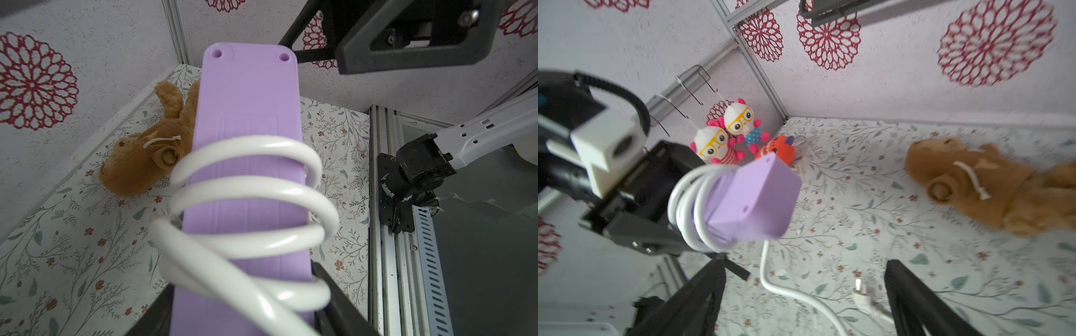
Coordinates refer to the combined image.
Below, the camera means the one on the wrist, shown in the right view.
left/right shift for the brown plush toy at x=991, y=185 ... Right: 29.5 cm.
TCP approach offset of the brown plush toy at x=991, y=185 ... 19.2 cm.
